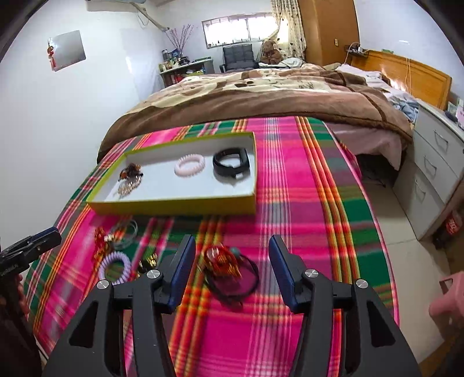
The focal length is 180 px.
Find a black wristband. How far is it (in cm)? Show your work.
Position in the image: (224, 170)
Edges: (213, 167), (248, 158)
Size in pixels = sqrt((248 - 213)**2 + (167 - 158)**2) = 36 px
Real size ~ 5.2 cm
Distance = focal length * real size / size in pixels = 180 * 5.2 / 36 = 26.0 cm
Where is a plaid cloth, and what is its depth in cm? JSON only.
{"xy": [311, 199], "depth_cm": 20.3}
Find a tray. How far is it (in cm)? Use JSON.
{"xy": [163, 192], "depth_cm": 25.9}
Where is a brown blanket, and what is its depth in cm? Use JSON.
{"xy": [308, 90], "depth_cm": 75.5}
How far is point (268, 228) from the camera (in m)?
0.187
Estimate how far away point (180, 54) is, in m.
2.158
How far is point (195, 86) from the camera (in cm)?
109.0
